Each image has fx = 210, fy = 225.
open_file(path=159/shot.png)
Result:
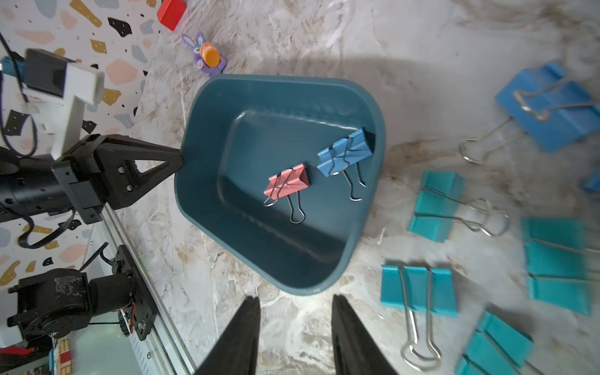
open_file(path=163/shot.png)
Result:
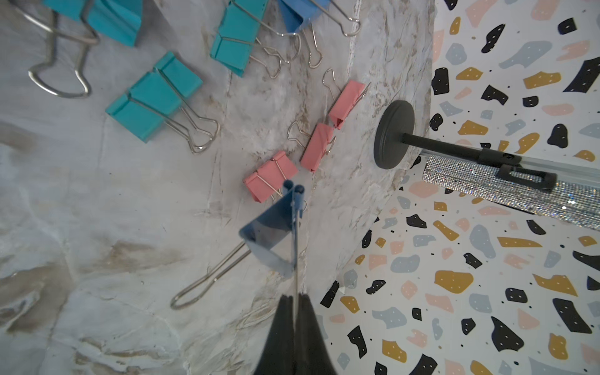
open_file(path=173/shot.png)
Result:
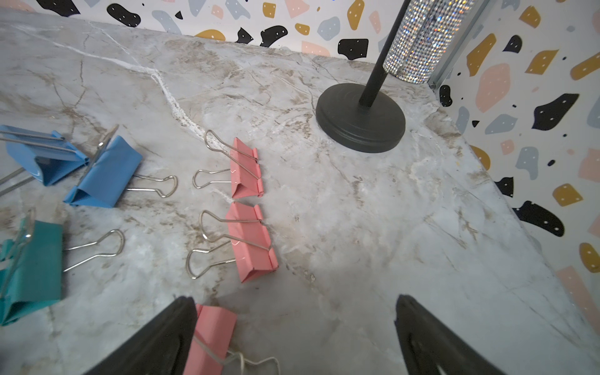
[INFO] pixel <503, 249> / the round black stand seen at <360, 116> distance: 0.179m
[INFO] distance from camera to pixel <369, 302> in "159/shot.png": 0.197m
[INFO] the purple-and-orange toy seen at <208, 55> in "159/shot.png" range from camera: 0.316m
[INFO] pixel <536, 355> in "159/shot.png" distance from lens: 0.141m
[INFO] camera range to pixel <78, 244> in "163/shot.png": 0.135m
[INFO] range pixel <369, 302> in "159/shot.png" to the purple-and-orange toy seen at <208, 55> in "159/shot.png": 0.369m
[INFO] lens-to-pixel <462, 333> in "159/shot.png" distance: 0.161m
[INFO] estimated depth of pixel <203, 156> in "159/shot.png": 0.296m
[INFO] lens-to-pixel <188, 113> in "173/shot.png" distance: 0.235m
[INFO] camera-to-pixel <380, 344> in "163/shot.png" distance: 0.389m
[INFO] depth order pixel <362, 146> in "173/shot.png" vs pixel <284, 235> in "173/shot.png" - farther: pixel <362, 146> in "173/shot.png"
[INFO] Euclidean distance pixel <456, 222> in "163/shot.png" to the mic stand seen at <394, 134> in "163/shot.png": 0.266m
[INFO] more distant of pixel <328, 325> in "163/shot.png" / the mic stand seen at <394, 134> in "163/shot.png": pixel <328, 325> in "163/shot.png"
